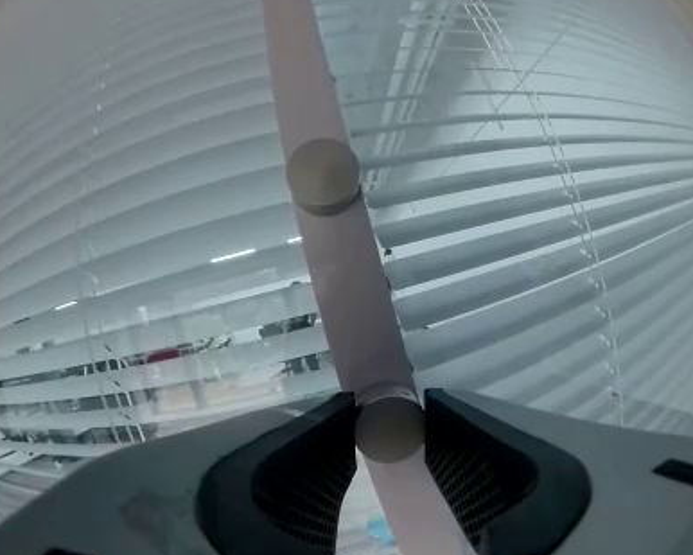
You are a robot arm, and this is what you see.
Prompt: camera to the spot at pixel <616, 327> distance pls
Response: about 14.5 centimeters

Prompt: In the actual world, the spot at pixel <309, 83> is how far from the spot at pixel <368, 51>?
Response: about 6.0 centimeters

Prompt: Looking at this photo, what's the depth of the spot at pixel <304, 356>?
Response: about 12.9 centimeters

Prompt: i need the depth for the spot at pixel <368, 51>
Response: about 14.6 centimeters

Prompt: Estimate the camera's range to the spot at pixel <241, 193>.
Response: about 13.3 centimeters

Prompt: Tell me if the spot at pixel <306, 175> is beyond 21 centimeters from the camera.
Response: no

